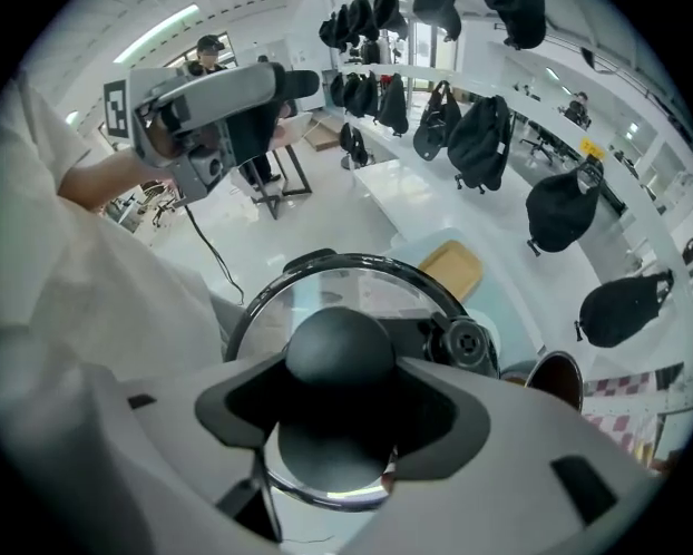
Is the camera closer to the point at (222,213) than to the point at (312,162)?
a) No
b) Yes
b
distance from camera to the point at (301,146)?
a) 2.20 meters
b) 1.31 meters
a
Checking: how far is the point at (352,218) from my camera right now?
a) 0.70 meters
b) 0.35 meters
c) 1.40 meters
c
